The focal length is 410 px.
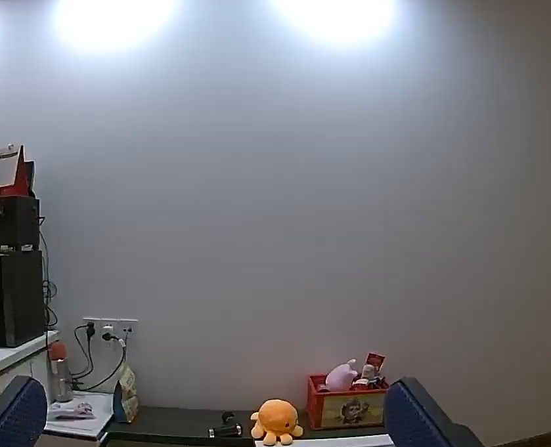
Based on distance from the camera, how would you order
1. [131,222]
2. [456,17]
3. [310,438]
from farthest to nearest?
[456,17] → [131,222] → [310,438]

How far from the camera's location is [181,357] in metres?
1.576

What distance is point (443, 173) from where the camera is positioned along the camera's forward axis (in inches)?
67.87

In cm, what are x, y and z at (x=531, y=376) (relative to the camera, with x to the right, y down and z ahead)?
(138.4, 73.6, 170.7)

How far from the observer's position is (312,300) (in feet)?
5.369

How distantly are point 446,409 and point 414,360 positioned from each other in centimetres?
33.3

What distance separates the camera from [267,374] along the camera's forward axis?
63.00 inches

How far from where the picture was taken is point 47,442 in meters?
1.139

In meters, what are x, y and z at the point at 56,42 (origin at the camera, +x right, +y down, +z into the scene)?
(-1.018, -0.921, 1.622)

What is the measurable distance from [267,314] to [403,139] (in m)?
0.962

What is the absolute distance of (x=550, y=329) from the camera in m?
1.732

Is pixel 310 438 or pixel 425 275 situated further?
pixel 425 275

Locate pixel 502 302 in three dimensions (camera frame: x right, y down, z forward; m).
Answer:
(1.114, 0.342, 1.714)

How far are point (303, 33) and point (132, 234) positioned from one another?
1173mm

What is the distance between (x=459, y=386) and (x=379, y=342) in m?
0.499

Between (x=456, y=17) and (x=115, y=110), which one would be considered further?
(x=456, y=17)

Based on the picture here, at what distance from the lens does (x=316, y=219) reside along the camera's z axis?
5.443 feet

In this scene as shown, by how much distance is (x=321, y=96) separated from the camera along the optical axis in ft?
5.567

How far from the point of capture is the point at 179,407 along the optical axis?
1.556 meters

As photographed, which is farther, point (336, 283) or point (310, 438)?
point (336, 283)

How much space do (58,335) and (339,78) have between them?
65.62 inches

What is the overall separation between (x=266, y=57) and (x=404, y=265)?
1.074 meters

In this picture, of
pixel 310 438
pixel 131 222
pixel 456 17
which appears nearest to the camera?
pixel 310 438
